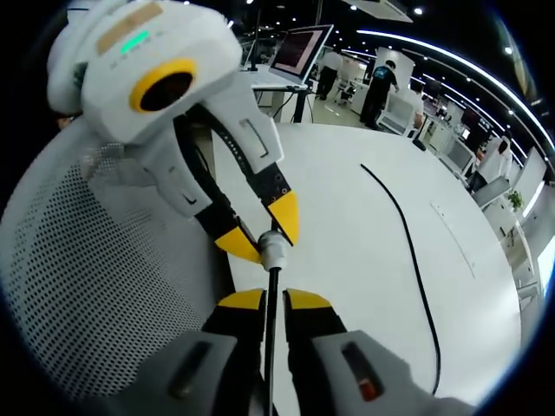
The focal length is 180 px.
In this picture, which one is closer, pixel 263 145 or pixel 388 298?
pixel 263 145

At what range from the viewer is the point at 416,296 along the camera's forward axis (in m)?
0.229

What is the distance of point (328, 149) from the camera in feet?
1.654

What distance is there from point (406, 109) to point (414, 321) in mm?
3109

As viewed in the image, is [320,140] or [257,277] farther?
[320,140]

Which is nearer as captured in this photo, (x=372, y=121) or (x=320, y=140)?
(x=320, y=140)

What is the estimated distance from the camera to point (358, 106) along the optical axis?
3.503 m

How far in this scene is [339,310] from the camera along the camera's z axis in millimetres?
216

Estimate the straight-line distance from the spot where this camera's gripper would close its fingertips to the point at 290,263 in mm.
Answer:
134

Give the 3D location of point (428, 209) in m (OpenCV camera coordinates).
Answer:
(0.439, -0.004, 0.400)

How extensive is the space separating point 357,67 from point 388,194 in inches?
214.09

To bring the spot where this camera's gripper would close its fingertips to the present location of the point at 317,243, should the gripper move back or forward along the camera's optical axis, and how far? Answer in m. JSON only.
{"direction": "forward", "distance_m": 0.161}

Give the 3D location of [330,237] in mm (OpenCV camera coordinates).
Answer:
(89, 44, 298)

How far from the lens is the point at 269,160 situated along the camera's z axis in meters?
0.108

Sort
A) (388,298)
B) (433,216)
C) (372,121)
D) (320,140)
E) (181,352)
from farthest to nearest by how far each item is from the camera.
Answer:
(372,121)
(320,140)
(433,216)
(388,298)
(181,352)

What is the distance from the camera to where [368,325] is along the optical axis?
200mm

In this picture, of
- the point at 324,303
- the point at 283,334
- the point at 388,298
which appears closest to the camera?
the point at 324,303

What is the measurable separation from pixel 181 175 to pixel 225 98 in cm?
4.8

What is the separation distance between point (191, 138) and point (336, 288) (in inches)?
9.88

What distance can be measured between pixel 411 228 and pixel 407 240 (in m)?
0.048

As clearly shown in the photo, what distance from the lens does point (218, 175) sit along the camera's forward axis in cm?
36.6

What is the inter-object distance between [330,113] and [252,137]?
12.652 ft

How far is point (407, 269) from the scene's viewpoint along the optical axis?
0.879 ft

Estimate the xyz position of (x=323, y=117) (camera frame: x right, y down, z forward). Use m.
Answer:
(0.828, -1.716, 2.990)

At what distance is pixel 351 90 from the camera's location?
3602mm

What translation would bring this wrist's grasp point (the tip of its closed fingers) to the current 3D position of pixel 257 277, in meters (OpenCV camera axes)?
(-0.032, 0.030, 0.111)

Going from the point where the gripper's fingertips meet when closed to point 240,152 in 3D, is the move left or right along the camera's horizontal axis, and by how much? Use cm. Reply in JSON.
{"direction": "left", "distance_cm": 2.6}
